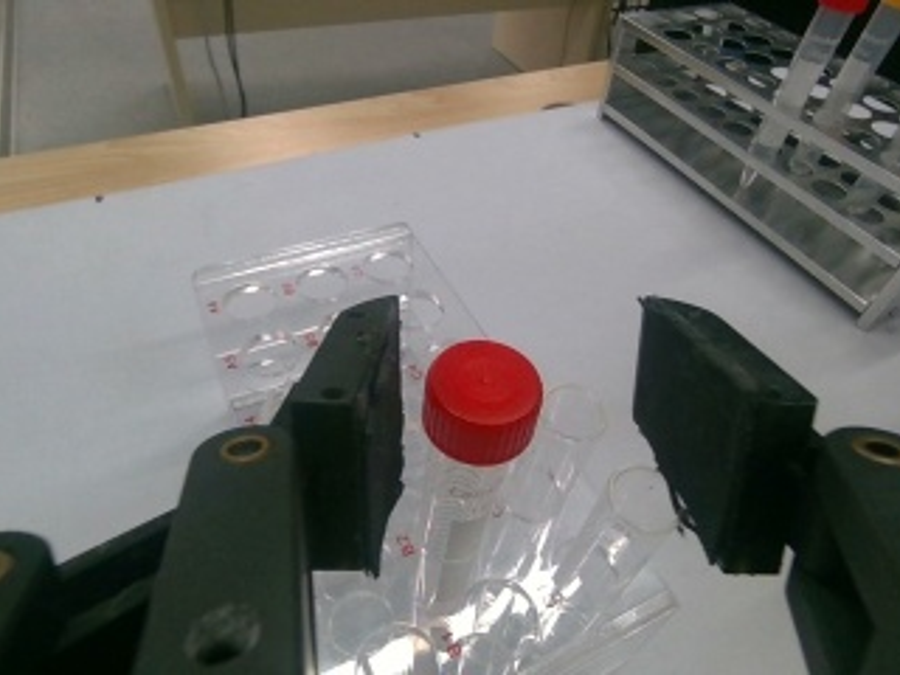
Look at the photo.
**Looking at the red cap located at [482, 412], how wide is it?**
around 1.9 cm

